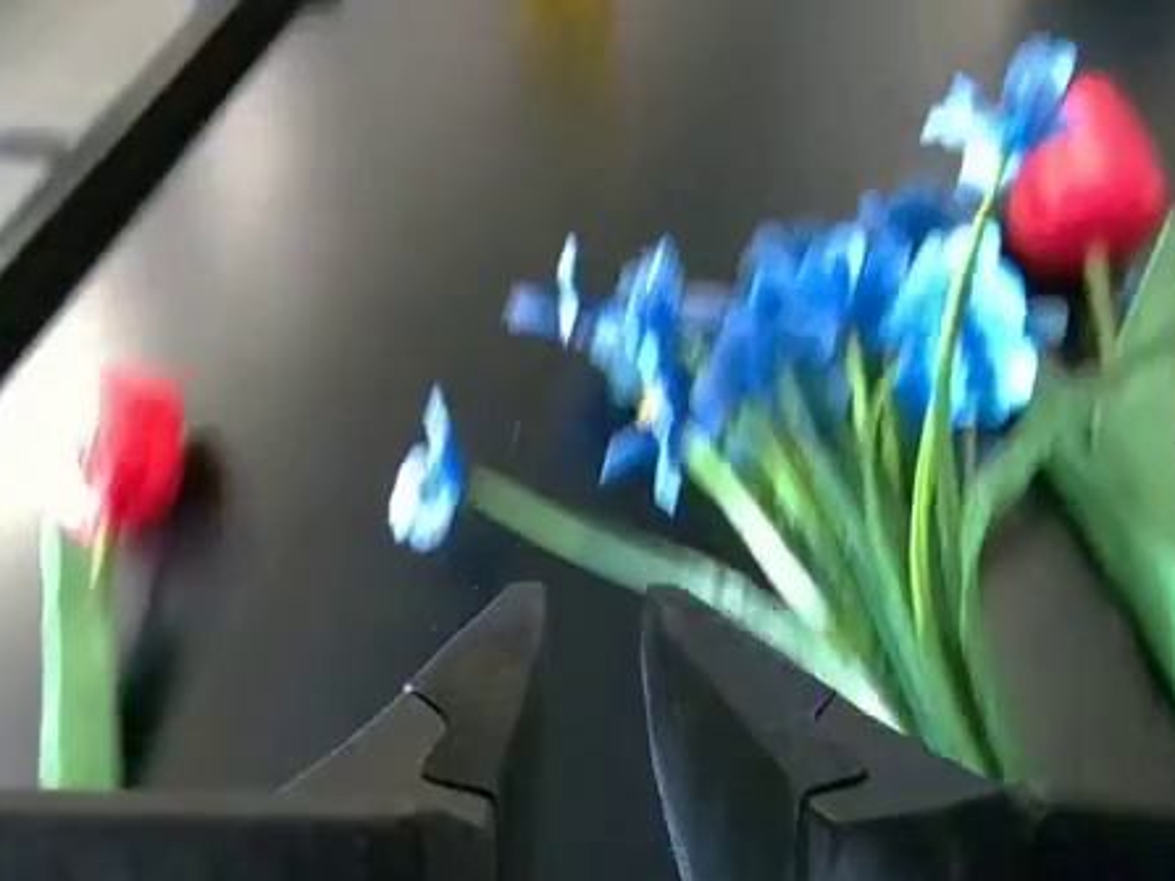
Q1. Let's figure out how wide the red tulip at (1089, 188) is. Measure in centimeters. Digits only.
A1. 3.5

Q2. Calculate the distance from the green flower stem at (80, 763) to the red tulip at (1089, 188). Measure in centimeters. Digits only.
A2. 28.1

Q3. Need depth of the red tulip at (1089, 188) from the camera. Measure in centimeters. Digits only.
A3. 20.6

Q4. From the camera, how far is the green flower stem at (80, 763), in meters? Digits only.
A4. 0.202

